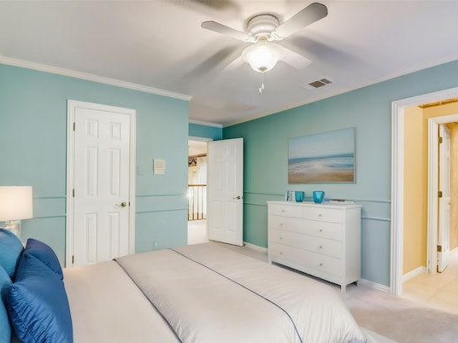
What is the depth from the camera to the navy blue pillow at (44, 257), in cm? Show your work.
Edge pixels: (24, 247), (63, 274)
True size parallel to the image plane ≈ 30.4 cm
Apparent size = √((63 − 24)² + (274 − 247)²) = 47 px
Focal length ≈ 260 px
Distance from the camera = focal length × true size ÷ apparent size = 260 × 30.4 ÷ 47 = 168.2 cm
